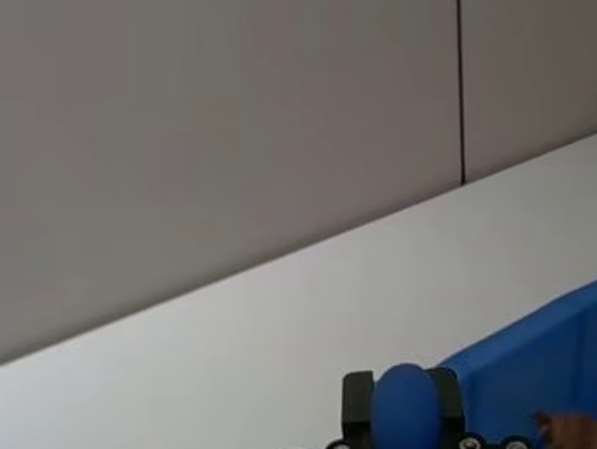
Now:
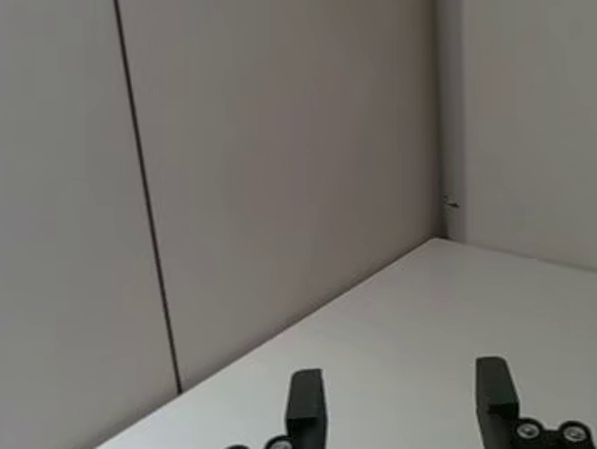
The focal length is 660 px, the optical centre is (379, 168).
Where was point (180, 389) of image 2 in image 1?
[464, 180]
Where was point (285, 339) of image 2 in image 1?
[564, 154]
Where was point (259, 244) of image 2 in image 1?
[550, 54]
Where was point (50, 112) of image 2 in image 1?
out of view
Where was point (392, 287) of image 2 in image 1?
out of view
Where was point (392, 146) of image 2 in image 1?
out of view
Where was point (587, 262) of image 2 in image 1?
out of view
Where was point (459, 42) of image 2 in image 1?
out of view
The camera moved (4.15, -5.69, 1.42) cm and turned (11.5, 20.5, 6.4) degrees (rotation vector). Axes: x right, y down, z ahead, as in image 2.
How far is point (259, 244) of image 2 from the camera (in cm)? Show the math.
In image 1: (550, 54)
Lens distortion: small
Corrected for the turn = (550, 54) rotated by (-11.5, -20.5, -6.4) degrees = (303, 185)
Shift in y = 185 - 244 = -59 px
Pixels from centre = 185 - 168 = 17 px
Depth = (focal length * move down - pixels from centre * move ahead) / shift = (660 * (-5.69) - 17 * 1.42) / (-59) = (-3755.4 - 24.14) / (-59) = -3779.54 / (-59) = 64.1 cm
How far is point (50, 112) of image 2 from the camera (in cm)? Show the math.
In image 1: out of view, so can't triangulate
Depth ≈ 44.9 cm
